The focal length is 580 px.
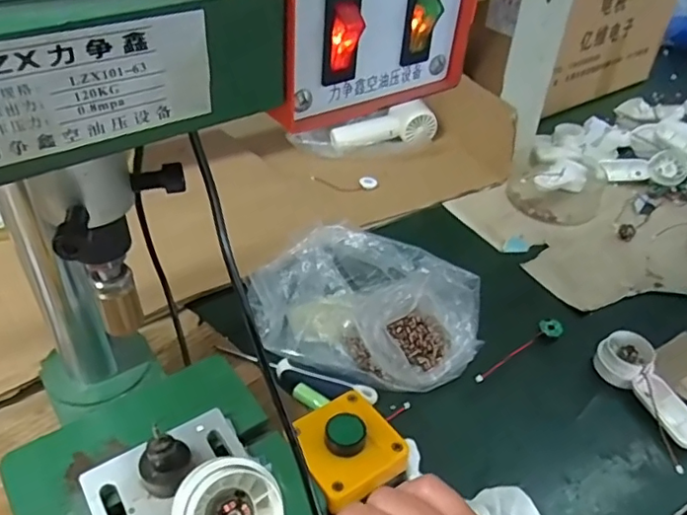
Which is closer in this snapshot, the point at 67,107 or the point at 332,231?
the point at 67,107

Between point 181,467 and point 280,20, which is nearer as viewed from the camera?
point 280,20

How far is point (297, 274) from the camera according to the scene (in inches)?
22.60

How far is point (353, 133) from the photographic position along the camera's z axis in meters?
0.811

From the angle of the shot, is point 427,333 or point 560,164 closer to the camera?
point 427,333

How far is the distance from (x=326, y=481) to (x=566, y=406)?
0.796 feet

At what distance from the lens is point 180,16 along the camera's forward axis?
0.505ft

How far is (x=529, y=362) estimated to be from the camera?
21.06 inches

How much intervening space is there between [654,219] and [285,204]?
454mm

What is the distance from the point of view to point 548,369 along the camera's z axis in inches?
21.09

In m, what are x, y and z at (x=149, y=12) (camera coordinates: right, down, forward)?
(-0.050, -0.063, 0.149)

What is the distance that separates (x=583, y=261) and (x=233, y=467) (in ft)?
1.672

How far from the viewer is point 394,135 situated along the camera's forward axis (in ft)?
2.681

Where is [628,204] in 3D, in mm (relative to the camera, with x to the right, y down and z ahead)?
(360, -67, 730)

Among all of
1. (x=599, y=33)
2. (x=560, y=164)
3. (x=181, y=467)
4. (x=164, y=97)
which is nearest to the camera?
(x=164, y=97)

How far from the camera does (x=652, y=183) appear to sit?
76.1cm

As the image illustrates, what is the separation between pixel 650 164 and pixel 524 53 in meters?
0.240

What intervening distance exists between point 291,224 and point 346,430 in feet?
1.181

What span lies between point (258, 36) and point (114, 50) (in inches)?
1.70

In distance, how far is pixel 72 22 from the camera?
0.139m

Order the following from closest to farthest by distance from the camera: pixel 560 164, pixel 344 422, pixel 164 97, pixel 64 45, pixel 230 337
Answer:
1. pixel 64 45
2. pixel 164 97
3. pixel 344 422
4. pixel 230 337
5. pixel 560 164

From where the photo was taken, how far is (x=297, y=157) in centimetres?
78.0

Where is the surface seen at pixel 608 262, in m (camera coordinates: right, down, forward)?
(0.299, 0.006, 0.653)
